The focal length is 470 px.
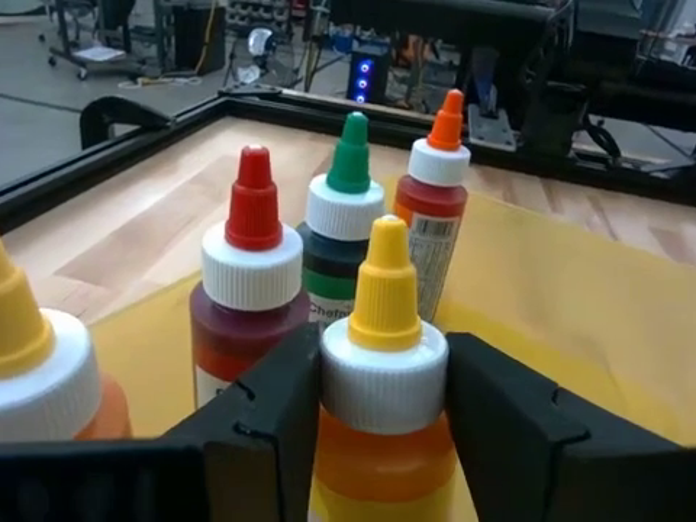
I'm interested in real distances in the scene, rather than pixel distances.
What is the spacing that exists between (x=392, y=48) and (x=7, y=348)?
11.848 feet

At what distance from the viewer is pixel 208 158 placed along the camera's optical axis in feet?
1.408

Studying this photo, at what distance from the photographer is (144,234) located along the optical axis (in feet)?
1.002

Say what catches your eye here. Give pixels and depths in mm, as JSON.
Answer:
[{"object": "white collar", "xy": [383, 386], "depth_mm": 88}]

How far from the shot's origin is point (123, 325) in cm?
23.0

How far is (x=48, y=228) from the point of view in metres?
0.296

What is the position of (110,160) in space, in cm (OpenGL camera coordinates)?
(-18.8, 8.0, -36.9)

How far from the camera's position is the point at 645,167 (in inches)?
19.39

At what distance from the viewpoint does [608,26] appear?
16.74 inches

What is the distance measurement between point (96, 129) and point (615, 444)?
0.468 metres

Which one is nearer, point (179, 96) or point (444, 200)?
point (444, 200)

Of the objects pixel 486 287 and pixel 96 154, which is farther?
pixel 96 154

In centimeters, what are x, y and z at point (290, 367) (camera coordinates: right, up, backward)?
(-1.0, -1.8, -8.0)

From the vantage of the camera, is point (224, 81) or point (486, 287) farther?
point (224, 81)

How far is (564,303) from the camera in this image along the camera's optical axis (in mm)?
246

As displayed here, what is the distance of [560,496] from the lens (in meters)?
0.060

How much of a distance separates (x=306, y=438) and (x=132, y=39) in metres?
4.525
